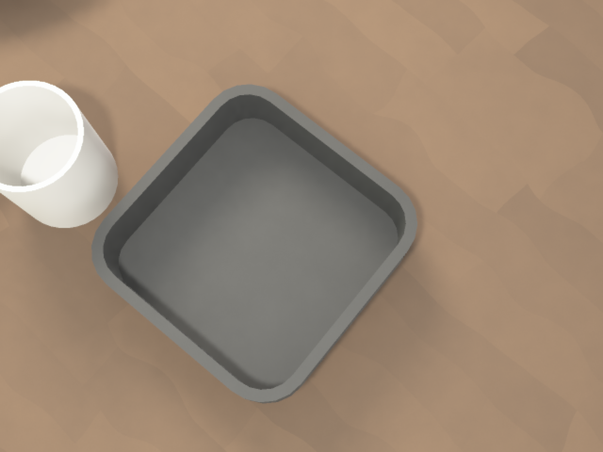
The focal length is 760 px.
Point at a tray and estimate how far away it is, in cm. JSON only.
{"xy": [255, 242], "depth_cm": 50.3}
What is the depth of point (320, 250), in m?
0.502
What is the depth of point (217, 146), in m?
0.520
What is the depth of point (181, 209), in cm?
50.9
